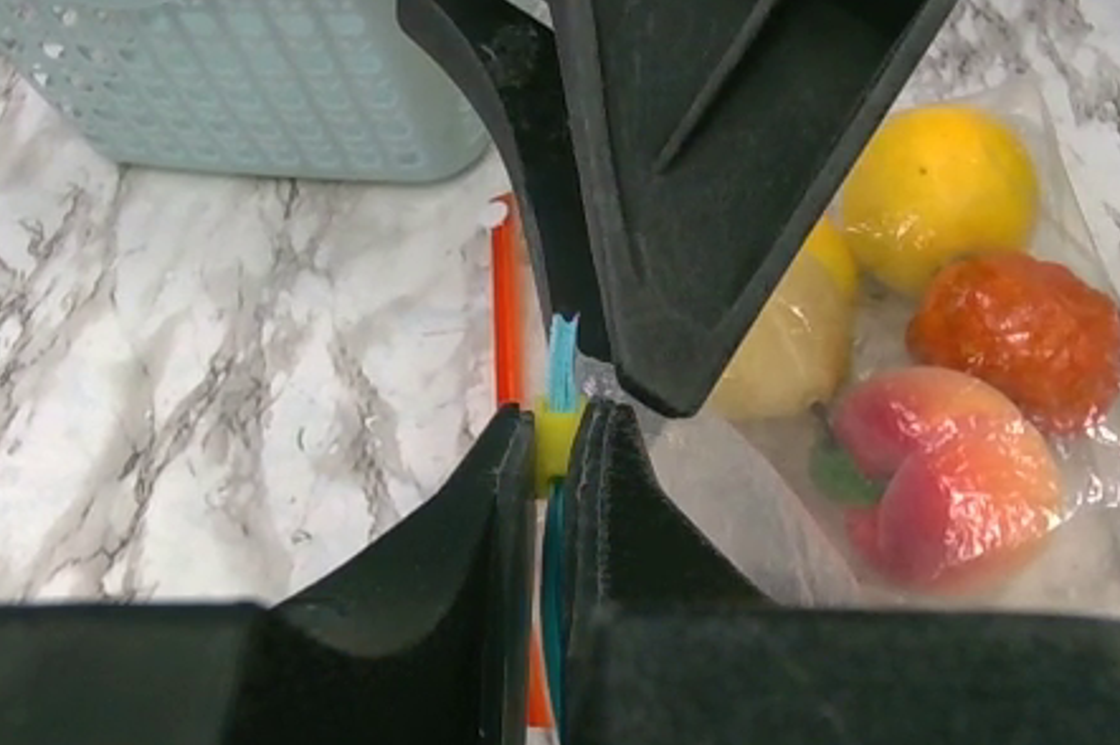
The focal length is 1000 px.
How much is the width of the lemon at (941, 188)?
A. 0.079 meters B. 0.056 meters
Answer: A
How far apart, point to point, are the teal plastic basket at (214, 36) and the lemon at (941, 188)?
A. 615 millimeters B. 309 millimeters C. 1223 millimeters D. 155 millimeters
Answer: B
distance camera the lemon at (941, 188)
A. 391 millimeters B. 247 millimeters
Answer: A
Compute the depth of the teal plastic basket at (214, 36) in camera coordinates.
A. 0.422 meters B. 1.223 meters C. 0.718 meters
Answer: A
